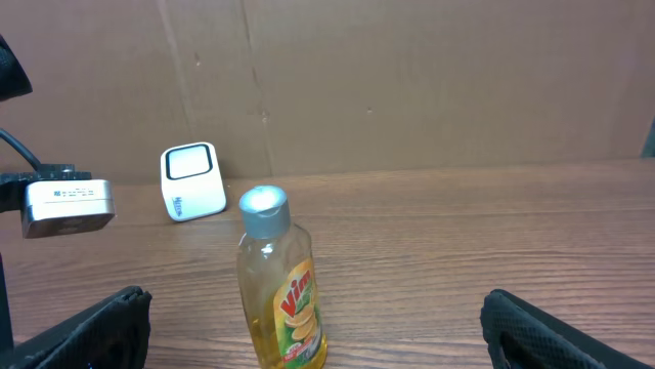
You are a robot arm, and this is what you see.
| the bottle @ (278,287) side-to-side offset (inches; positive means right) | -1.2 |
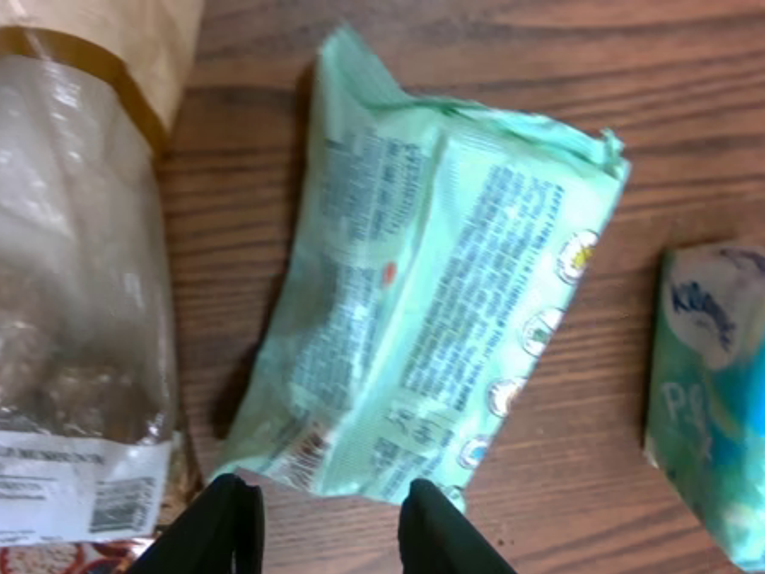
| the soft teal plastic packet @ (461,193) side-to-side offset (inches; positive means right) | 1.2 |
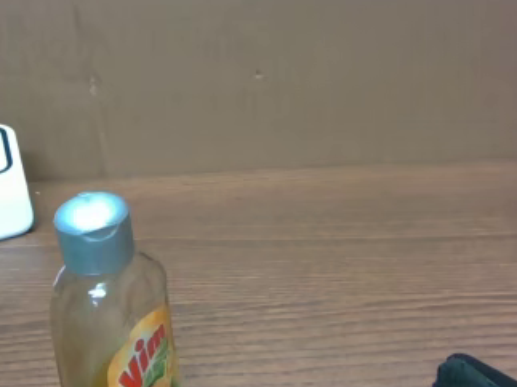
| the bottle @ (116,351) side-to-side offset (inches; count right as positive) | -1.2 |
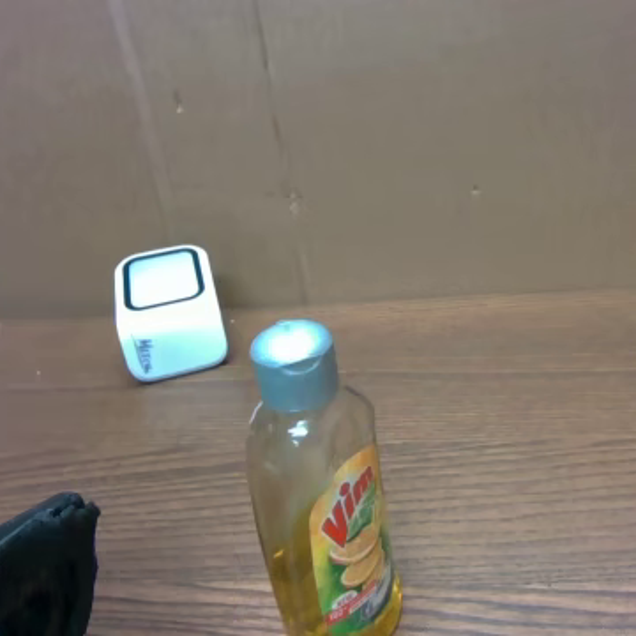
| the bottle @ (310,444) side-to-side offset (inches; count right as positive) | -1.3 |
